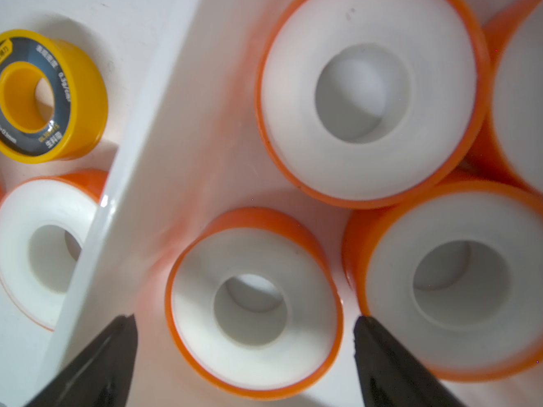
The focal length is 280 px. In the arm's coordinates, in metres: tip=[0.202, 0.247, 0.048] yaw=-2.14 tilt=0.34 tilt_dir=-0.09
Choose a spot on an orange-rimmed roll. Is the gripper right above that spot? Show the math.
Orange-rimmed roll: pixel (254, 313)
Where the gripper would land: (254, 272)
Gap right in the picture: about 0.001 m
Gap up in the picture: about -0.016 m
Picture right, in the arm's axes = (cos(yaw), sin(yaw)) = (cos(-2.14), sin(-2.14)) = (-0.539, -0.842)
Picture up, in the arm's axes = (-sin(yaw), cos(yaw)) = (0.842, -0.539)
Move = gap right * picture right + gap up * picture up = 0.001 * (-0.539, -0.842) + (-0.016) * (0.842, -0.539) = (-0.014, 0.008) m
New position = tip + move = (0.202, 0.247) + (-0.014, 0.008) = (0.188, 0.255) m
Distance to move = sqrt((-0.014)^2 + 0.008^2) = 0.016 m
Lined up (within 0.02 m)? 0.016 < 0.02, so yes
